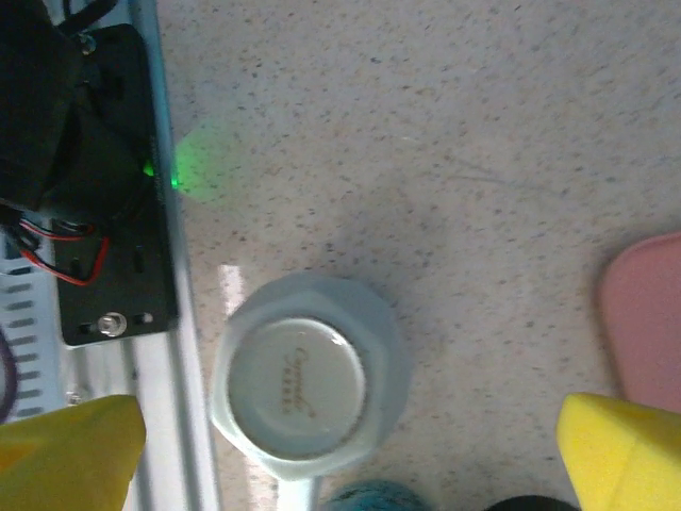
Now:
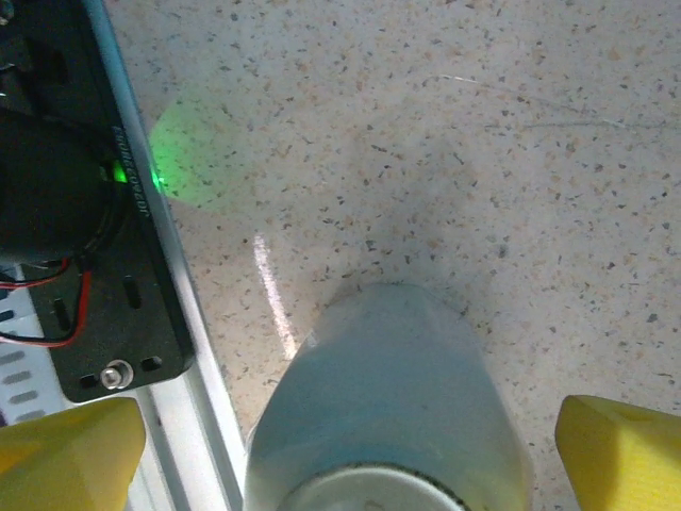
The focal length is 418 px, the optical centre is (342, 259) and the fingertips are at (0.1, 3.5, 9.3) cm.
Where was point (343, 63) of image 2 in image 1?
[327, 116]
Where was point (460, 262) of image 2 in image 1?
[394, 267]
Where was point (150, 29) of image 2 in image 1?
[191, 74]
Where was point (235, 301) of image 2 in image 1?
[219, 278]
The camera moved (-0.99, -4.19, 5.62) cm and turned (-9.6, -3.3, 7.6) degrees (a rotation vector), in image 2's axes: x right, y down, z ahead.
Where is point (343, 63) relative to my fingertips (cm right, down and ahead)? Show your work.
Same point in image 1: (327, 116)
Lens distortion: small
Without the rotation = (327, 116) rotated by (9.6, 3.3, -7.6) degrees = (326, 35)
Shift in y = 35 − 63 = -28 px
Pixels from centre = 35 − 259 = -224 px
Depth = (focal length × move down − pixels from centre × move ahead) ÷ shift = (418 × (-4.19) − (-224) × 5.62) ÷ (-28) = (-1751.42 − (-1258.88)) ÷ (-28) = -492.54 ÷ (-28) = 17.6 cm
Right of the camera = (x − centre x) × depth ÷ focal length = (343 − 342) × 17.6 ÷ 418 = 0.0 cm
Down from the camera = (y − centre y) × depth ÷ focal length = (63 − 259) × 17.6 ÷ 418 = -8.3 cm
Offset = (right, down, depth) − fingertips = (0.0, -8.3, 17.6) − (0.1, 3.5, 9.3) = (-0.1, -11.8, 8.3) cm
Between the fingers? no
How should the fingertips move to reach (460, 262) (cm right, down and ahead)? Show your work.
Same point in image 1: (394, 267)
Lens distortion: small
Without the rotation = (394, 267) rotated by (9.6, 3.3, -7.6) degrees = (415, 188)
Shift in y = 188 − 262 = -74 px
Pixels from centre = 188 − 259 = -71 px
Depth = (focal length × move down − pixels from centre × move ahead) ÷ shift = (418 × (-4.19) − (-71) × 5.62) ÷ (-74) = (-1751.42 − (-399.02)) ÷ (-74) = -1352.4 ÷ (-74) = 18.3 cm
Right of the camera = (x − centre x) × depth ÷ focal length = (460 − 342) × 18.3 ÷ 418 = 5.2 cm
Down from the camera = (y − centre y) × depth ÷ focal length = (262 − 259) × 18.3 ÷ 418 = 0.1 cm
Offset = (right, down, depth) − fingertips = (5.2, 0.1, 18.3) − (0.1, 3.5, 9.3) = (5.1, -3.4, 9.0) cm
Between the fingers? no
